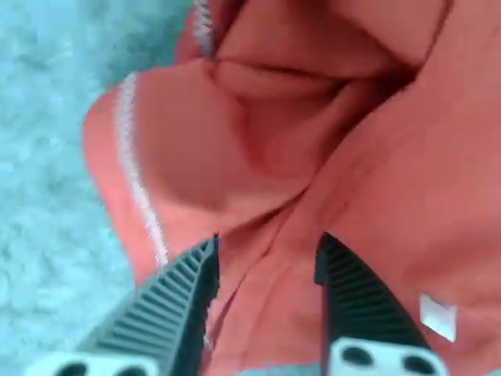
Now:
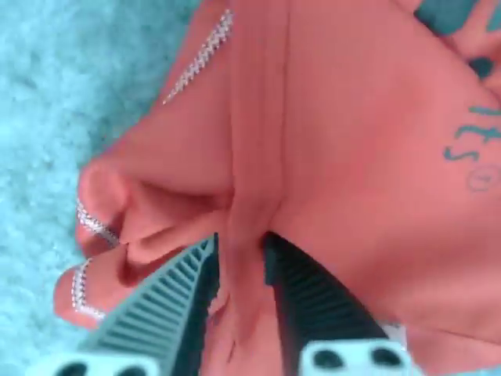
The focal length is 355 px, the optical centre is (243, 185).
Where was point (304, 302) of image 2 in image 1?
on the gripper
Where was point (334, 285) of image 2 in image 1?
on the gripper
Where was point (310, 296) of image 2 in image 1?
on the gripper
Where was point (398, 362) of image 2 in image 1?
on the gripper
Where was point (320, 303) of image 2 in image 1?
on the gripper
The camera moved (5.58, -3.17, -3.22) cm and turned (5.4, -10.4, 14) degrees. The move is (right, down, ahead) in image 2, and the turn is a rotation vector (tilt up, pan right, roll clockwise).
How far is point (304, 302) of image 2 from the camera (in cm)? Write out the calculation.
In image 1: it moves with the camera, so can't triangulate
Estimated depth ≈ 9.6 cm
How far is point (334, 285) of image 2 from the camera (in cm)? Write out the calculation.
In image 1: it moves with the camera, so can't triangulate
Estimated depth ≈ 10.2 cm
